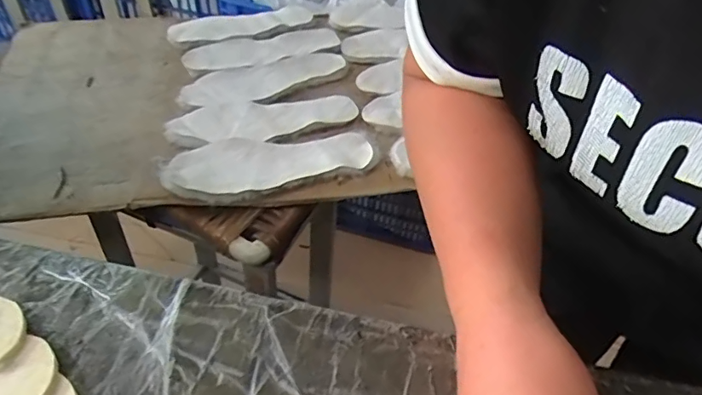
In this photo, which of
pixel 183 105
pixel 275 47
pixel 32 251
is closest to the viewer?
pixel 32 251

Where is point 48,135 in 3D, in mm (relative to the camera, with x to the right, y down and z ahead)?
(-397, -81, 676)

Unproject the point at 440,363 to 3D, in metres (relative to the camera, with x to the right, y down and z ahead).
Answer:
(0.054, 0.099, 0.309)

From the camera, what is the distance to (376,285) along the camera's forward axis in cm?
127.3

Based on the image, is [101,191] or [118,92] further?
[118,92]

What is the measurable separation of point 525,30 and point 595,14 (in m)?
0.036

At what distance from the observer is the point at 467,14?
0.274m

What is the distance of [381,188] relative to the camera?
0.674m

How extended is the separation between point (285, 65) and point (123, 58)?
0.249 meters

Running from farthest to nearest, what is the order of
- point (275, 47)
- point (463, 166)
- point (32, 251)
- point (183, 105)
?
point (275, 47), point (183, 105), point (32, 251), point (463, 166)

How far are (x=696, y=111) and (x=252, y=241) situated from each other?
0.484 meters

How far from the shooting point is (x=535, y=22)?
254mm

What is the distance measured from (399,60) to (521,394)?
2.352 feet

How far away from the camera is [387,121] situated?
75.4 cm

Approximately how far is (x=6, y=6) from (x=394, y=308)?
1.295m

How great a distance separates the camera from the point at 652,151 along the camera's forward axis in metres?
0.238

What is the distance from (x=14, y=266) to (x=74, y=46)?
0.556 m

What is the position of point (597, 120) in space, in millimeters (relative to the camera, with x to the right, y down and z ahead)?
(124, -39, 259)

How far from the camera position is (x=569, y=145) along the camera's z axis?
0.286 m

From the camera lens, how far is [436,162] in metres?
0.324

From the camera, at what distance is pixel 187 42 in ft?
2.712

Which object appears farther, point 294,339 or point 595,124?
point 294,339
